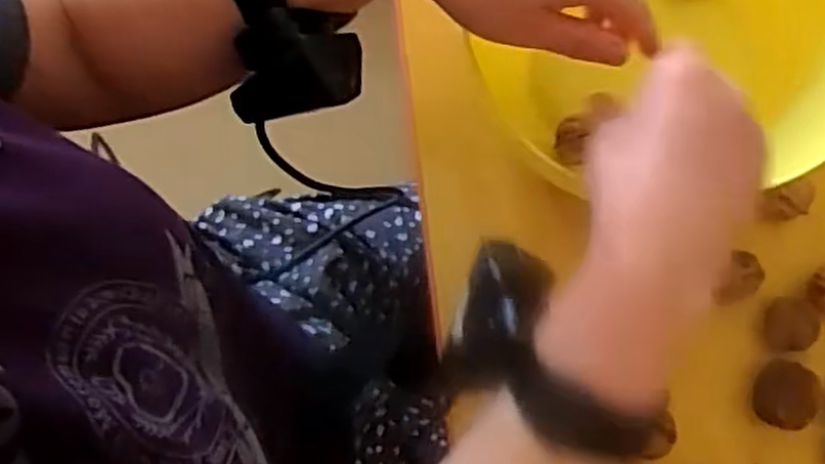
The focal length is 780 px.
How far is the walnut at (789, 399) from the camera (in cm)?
44.2
